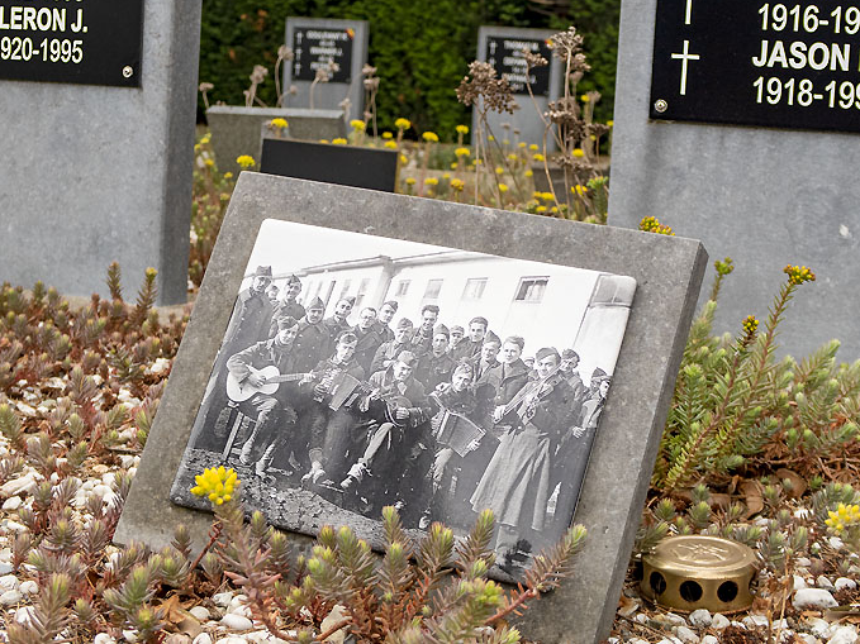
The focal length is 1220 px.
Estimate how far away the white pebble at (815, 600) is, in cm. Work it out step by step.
Opposite edges: (792, 600), (837, 602)
True size ≈ 8.7 cm
Size in the image = √((837 − 792)² + (602 − 600)²) = 45 px
Depth = focal length × true size ÷ size in the image = 1220 × 8.7 ÷ 45 = 235.9 cm
